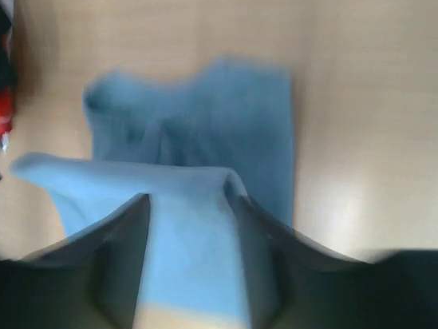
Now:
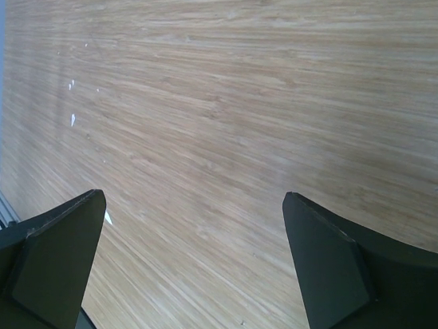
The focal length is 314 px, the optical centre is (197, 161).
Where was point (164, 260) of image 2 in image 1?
out of view
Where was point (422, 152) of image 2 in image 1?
out of view
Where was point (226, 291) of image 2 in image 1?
out of view
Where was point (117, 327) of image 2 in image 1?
out of view
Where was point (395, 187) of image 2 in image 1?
out of view
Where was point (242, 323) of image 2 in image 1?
out of view
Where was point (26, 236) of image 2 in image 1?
on the gripper
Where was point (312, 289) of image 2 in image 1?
on the gripper
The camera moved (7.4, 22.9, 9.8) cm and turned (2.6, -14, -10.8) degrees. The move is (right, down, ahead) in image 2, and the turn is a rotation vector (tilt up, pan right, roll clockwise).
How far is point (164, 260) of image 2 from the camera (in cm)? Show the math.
Same point in image 1: out of view, so can't triangulate
Depth by eye: about 26.2 cm
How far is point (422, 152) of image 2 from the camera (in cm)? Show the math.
Same point in image 1: out of view, so can't triangulate
Depth by eye: about 13.2 cm
